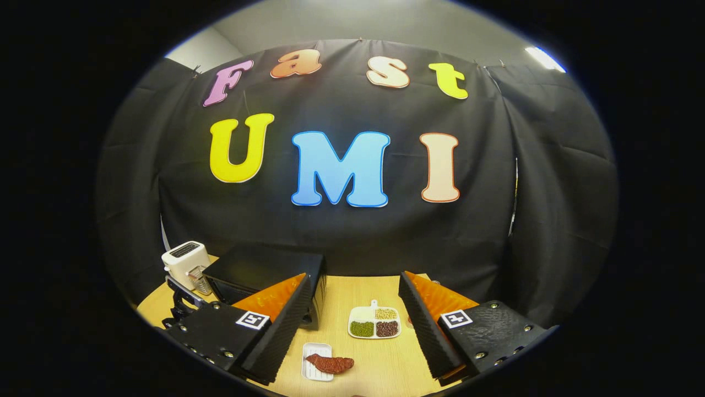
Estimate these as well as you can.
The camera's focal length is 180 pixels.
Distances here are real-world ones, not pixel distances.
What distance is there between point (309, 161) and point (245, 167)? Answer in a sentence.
Between point (309, 161) and point (245, 167), the distance is 255 millimeters.
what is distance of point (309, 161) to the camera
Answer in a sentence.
From the look of it, point (309, 161) is 582 millimeters from the camera.
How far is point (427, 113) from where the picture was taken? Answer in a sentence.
The range from the camera to point (427, 113) is 563 millimeters.
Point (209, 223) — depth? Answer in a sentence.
From where the picture was taken, point (209, 223) is about 595 millimeters away.
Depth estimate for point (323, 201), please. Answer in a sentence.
Point (323, 201) lies at roughly 606 millimeters from the camera.
